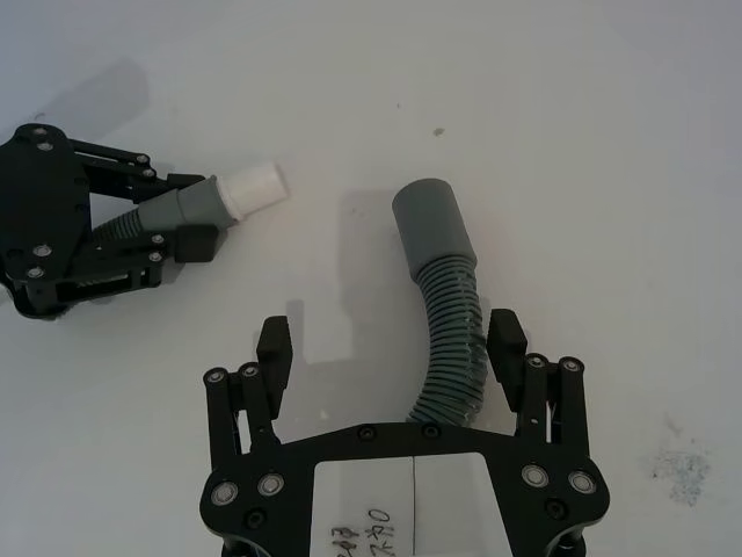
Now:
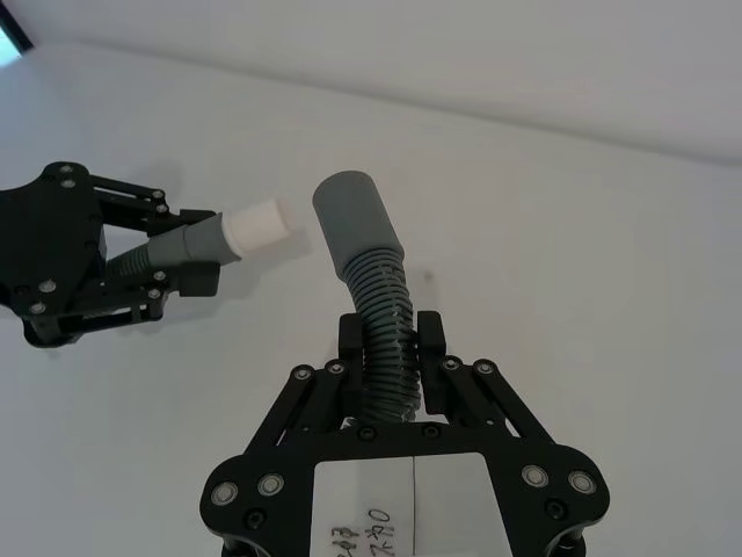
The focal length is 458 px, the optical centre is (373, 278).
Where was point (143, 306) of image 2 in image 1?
moved
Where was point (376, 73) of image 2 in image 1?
out of view
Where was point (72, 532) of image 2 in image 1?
[50, 433]
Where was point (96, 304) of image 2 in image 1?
moved
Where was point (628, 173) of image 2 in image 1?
out of view
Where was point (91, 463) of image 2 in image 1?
[62, 360]
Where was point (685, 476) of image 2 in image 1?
out of view
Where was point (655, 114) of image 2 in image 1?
out of view
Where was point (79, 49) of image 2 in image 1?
out of view
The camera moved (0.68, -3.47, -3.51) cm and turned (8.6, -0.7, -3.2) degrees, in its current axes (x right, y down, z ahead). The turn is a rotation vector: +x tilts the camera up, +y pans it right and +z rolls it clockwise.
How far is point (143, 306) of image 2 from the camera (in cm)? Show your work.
Same point in image 1: it moved, so can't triangulate
Depth ≈ 18.3 cm
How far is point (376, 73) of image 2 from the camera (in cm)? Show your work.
Same point in image 1: out of view, so can't triangulate
Depth ≈ 35.6 cm
